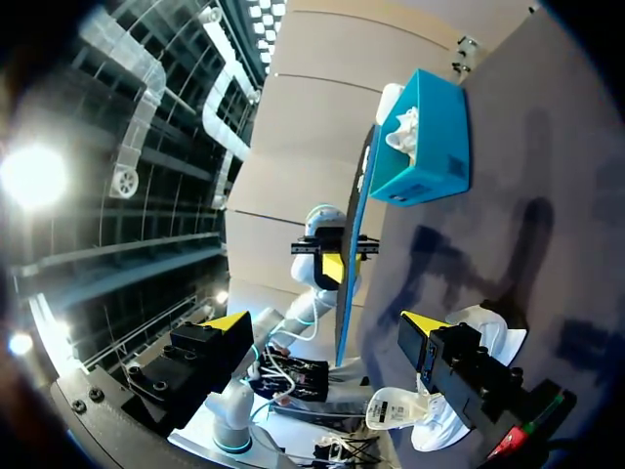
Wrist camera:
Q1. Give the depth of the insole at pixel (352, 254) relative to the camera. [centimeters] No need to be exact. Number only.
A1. 17

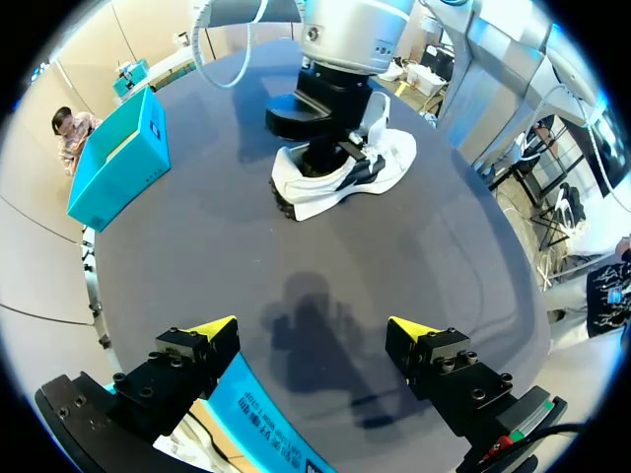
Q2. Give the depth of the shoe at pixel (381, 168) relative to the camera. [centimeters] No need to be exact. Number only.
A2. 33

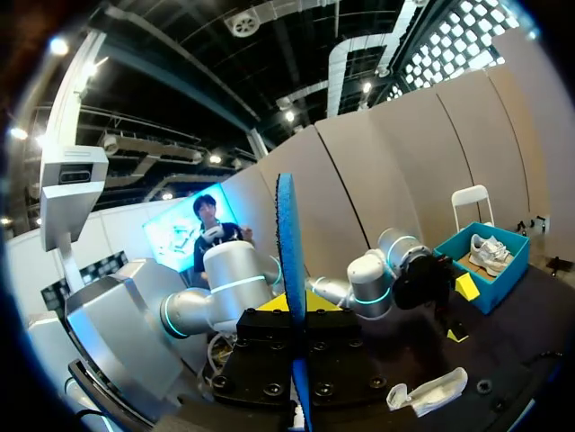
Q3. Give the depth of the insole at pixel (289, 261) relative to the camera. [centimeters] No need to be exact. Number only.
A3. 8

